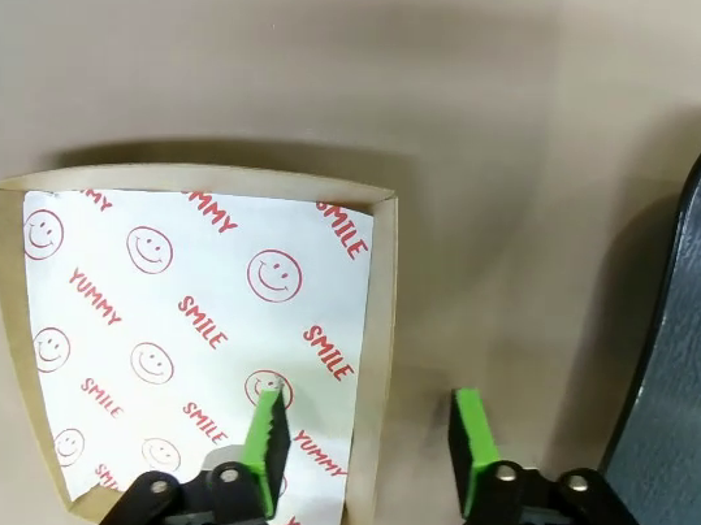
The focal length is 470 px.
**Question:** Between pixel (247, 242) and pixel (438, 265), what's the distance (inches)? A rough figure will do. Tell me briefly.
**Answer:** That's roughly 2 inches.

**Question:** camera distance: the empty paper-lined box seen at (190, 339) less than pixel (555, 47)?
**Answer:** No.

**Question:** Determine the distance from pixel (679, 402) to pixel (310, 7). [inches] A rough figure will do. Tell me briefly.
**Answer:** Around 7 inches.

